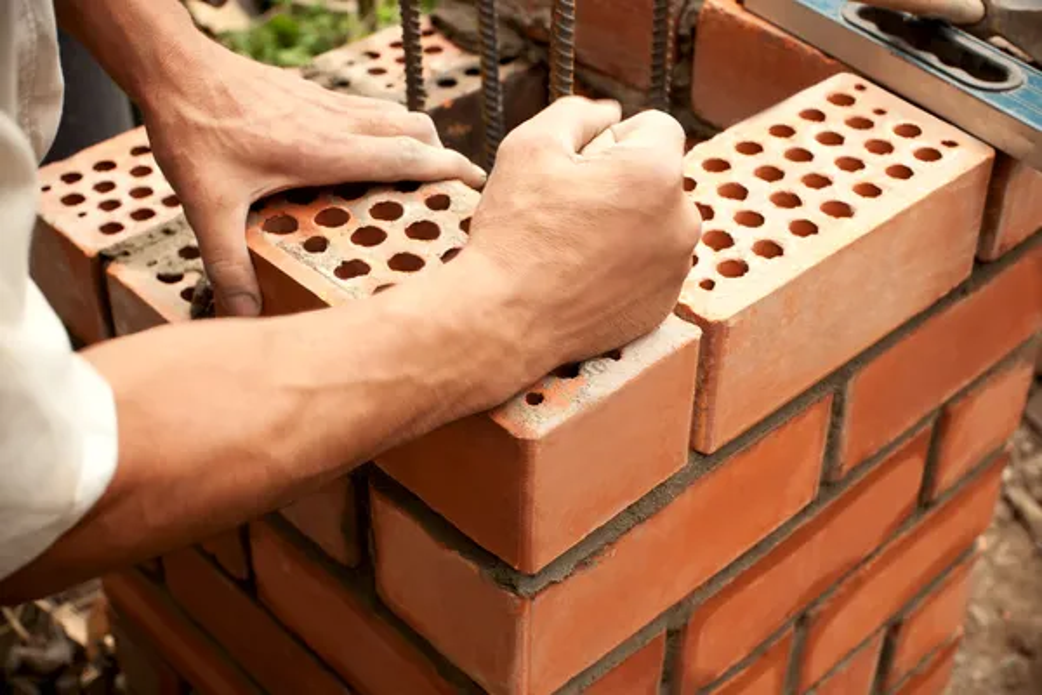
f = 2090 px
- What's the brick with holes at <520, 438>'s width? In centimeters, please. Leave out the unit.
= 14.1
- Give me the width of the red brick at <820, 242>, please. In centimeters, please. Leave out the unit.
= 13.5
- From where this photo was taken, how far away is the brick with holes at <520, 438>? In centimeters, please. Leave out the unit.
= 89.1
